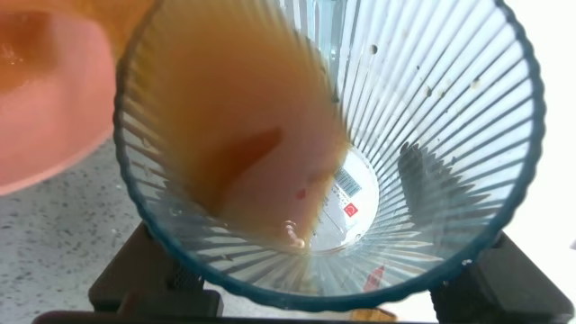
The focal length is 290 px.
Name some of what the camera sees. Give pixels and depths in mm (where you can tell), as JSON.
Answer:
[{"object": "cup", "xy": [423, 117]}, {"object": "pink bowl", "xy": [45, 99], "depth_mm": 135}]

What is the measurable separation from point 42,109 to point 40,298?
0.13 m

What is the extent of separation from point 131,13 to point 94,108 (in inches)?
1.87

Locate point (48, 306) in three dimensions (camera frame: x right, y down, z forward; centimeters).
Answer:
(-15.3, 9.1, 18.7)

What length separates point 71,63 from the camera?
14.0cm

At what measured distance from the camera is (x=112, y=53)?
0.449 feet

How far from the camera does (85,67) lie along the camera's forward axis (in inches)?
5.46

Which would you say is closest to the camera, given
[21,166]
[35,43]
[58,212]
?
[21,166]

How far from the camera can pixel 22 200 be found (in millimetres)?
163

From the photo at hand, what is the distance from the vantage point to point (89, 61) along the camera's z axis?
0.14 metres

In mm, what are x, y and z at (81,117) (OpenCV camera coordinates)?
(-93, -22, 132)

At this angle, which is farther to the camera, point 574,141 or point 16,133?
point 574,141

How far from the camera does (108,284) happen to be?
0.222ft

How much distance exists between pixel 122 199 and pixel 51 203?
4.5 cm

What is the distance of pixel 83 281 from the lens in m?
0.20

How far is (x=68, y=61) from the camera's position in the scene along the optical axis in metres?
0.14

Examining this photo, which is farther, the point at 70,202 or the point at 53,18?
the point at 70,202
